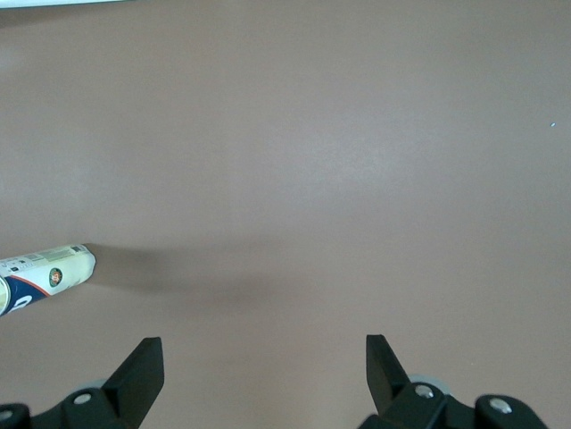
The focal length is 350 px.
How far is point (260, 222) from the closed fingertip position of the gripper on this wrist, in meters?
0.46

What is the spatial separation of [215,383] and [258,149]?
0.44 m

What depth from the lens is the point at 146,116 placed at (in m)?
0.61

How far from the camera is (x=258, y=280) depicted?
631 millimetres

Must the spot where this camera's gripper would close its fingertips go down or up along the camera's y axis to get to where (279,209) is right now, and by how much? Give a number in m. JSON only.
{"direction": "up", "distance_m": 0.071}

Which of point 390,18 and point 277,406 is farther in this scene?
point 277,406

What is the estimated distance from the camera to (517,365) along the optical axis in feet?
2.08

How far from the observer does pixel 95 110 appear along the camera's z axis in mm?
613

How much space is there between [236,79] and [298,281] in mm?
376

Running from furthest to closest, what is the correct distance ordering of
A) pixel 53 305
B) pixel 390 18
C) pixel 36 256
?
pixel 53 305 > pixel 390 18 > pixel 36 256

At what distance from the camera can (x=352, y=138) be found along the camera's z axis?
61.0 cm

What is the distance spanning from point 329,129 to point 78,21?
481mm

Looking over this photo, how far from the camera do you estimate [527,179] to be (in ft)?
2.00

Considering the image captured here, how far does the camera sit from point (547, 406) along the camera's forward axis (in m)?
0.64

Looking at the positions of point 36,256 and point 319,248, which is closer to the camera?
point 36,256

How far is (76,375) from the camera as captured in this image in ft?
2.13

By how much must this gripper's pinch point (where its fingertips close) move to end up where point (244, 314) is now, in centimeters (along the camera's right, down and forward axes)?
(-7.0, 12.1, 47.2)

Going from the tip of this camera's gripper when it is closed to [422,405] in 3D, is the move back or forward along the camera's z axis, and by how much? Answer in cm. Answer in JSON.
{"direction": "back", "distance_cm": 6.6}

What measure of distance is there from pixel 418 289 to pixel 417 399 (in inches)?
22.41

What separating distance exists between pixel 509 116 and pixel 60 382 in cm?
96.0

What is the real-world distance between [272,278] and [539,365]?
51.9 cm

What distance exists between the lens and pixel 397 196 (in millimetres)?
616

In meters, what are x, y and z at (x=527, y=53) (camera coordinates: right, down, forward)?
(0.416, -0.282, 0.592)

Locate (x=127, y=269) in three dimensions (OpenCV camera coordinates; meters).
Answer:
(-0.296, 0.099, 0.633)

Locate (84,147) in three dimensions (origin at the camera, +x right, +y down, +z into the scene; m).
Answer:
(-0.367, -0.122, 0.618)

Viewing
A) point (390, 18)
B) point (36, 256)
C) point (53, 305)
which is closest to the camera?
point (36, 256)
